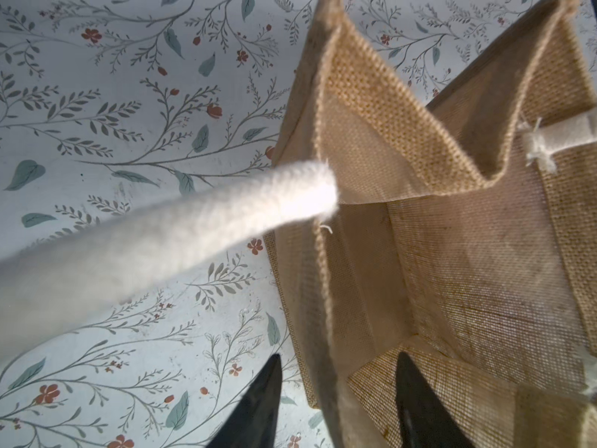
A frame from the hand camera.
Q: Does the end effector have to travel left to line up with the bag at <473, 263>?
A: no
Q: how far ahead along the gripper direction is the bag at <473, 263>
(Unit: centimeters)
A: about 10.2 cm
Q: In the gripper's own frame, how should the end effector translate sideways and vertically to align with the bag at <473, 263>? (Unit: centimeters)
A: 10.9 cm right and 2.9 cm down
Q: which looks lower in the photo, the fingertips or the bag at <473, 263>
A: the fingertips
